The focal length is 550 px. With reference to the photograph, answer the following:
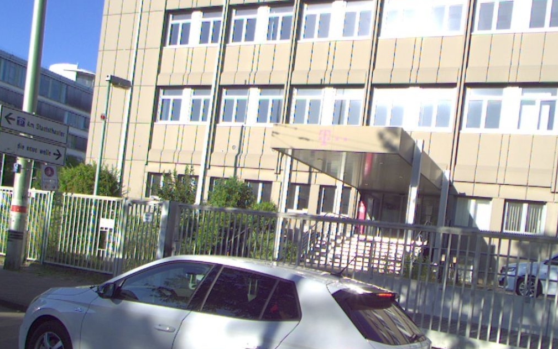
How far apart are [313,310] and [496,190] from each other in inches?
937

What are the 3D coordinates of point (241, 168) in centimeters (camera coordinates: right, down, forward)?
(-211, -30, 3186)

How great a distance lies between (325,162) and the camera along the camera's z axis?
2132 centimetres

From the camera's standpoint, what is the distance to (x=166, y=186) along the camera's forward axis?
2909 centimetres

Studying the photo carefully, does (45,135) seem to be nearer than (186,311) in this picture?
No

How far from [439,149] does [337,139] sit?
10.3 meters

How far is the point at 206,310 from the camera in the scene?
14.0ft

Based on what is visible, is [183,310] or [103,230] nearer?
[183,310]

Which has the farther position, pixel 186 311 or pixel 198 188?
pixel 198 188

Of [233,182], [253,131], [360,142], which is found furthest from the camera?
[253,131]

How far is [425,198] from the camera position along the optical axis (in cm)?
2729

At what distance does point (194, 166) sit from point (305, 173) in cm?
734

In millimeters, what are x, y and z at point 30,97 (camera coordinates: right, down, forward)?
(-34622, -10071, 79221)

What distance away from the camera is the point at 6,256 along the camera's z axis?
48.9 feet

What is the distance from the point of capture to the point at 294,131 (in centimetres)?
1951

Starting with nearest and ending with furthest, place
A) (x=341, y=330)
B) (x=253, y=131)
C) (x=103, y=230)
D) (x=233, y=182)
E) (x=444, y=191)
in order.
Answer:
(x=341, y=330)
(x=103, y=230)
(x=444, y=191)
(x=233, y=182)
(x=253, y=131)

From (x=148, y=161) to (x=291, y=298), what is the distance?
3180 centimetres

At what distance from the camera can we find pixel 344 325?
3706 mm

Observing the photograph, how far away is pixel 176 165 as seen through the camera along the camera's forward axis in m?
33.9

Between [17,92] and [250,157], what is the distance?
57750mm

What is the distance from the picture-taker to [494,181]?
25.6 m

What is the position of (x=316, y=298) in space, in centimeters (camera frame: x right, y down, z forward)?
(27, 87, 391)

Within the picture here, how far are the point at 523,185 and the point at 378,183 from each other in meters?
6.66
